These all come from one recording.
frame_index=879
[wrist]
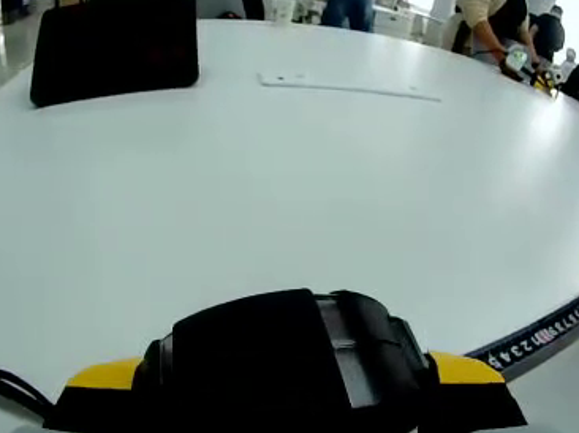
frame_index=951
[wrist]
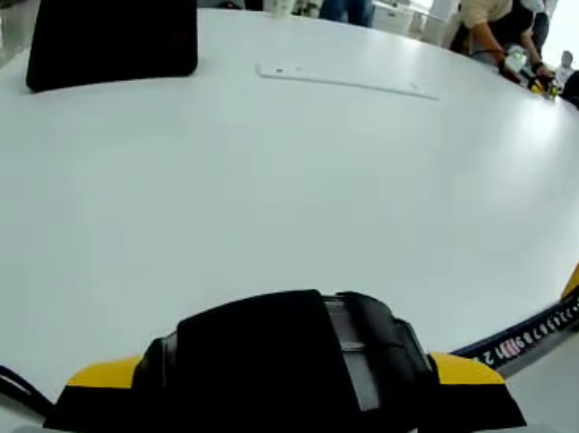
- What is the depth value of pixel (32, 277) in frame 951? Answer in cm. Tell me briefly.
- 14.6 cm or so.
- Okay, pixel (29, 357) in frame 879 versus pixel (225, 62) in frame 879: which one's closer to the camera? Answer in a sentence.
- That's pixel (29, 357) in frame 879.
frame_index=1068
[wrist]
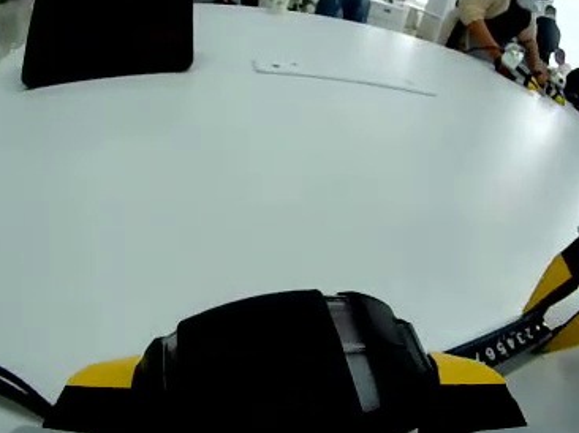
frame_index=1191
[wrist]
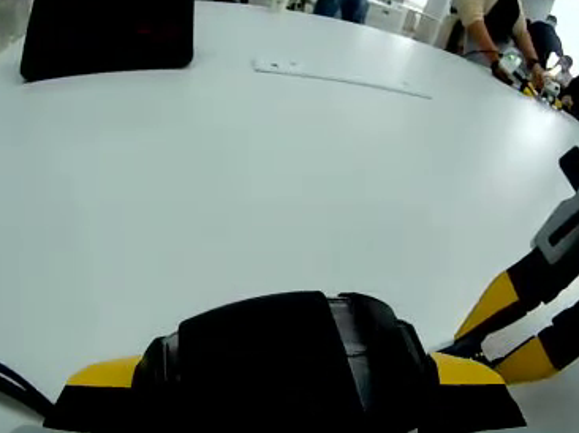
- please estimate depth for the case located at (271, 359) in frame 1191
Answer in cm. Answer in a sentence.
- It's about 7.2 cm away.
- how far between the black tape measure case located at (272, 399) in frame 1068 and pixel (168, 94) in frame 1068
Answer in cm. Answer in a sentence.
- It's about 32.8 cm.
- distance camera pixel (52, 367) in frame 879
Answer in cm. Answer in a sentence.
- Its depth is about 11.9 cm.
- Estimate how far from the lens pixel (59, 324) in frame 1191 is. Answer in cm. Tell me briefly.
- Looks like 12.9 cm.
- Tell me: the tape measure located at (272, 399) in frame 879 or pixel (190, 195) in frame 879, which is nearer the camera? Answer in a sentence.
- Pretty sure it's the tape measure located at (272, 399) in frame 879.
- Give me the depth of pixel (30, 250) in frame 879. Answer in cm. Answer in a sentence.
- That's 16.7 cm.
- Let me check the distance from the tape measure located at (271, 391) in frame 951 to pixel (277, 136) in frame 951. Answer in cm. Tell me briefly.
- Straight line: 25.5 cm.
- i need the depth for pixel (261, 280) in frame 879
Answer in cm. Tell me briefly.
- 18.0 cm or so.
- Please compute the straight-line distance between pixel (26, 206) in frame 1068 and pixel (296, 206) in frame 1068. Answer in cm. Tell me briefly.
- Just about 19.1 cm.
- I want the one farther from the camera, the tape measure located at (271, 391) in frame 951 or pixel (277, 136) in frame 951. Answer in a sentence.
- Pixel (277, 136) in frame 951 is more distant.
